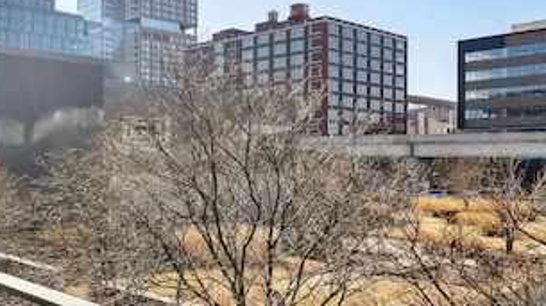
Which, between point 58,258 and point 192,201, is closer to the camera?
point 192,201

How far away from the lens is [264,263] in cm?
1145

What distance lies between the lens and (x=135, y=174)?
1204cm

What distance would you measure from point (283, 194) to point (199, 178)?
1.69 metres

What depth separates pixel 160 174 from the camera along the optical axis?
11.8m

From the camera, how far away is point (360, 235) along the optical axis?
451 inches

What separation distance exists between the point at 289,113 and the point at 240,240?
2.82m

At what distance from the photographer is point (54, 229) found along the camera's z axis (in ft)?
59.7

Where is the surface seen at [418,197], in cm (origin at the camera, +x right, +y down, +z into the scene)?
(277, 87, 1231)

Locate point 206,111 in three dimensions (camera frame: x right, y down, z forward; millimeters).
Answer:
(-1342, -820, 11634)

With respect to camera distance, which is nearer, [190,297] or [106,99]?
[190,297]

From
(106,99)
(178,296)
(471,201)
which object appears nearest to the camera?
(178,296)

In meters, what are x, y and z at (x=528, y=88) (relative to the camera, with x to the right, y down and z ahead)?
(29.78, -7.77, 76.21)

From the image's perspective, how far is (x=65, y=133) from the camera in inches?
1627

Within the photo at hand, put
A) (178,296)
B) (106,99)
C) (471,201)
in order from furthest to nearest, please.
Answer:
(106,99) → (471,201) → (178,296)

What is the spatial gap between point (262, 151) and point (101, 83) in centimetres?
3618

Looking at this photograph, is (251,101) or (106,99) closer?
(251,101)

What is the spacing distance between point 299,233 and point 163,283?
2.99m

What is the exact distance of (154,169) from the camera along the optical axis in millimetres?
11856

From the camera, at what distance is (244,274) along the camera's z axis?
38.2ft

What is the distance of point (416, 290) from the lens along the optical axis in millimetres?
9799

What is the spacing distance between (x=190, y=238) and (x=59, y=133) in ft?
104

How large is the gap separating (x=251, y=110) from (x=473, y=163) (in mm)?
29823
